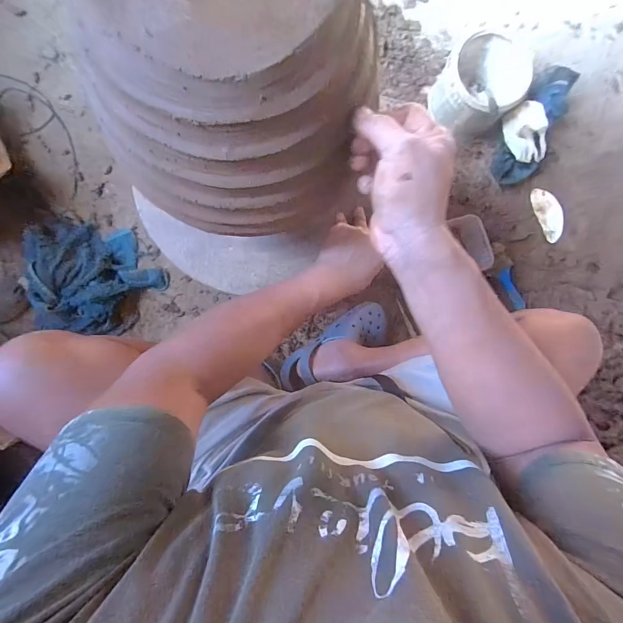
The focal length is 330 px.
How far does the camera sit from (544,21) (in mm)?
881

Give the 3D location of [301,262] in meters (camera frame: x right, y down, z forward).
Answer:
(-0.016, -0.079, 0.541)

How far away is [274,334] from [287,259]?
0.181m

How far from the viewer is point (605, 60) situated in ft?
2.951

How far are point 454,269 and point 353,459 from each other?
0.183 meters

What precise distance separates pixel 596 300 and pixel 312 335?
662 millimetres

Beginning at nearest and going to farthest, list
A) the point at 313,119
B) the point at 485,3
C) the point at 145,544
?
the point at 145,544
the point at 313,119
the point at 485,3

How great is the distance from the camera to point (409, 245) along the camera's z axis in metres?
0.280

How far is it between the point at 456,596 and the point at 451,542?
0.031 metres

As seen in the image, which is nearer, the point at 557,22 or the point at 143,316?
the point at 143,316

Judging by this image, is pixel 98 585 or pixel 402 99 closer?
pixel 98 585

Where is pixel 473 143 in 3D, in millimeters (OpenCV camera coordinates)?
(410, -424, 844)

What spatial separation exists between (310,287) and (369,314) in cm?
36.4

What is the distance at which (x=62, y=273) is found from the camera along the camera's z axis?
713mm

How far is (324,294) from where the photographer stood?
0.424 metres

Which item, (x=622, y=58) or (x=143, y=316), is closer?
(x=143, y=316)

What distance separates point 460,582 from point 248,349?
0.270m

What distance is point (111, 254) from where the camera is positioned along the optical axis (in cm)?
76.4

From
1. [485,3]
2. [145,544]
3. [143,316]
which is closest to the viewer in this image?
[145,544]

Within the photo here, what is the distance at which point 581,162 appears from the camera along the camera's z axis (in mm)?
839

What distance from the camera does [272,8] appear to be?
0.219m

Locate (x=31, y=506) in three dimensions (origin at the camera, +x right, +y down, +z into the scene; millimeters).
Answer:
(-160, 111, 190)

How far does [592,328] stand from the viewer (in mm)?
512
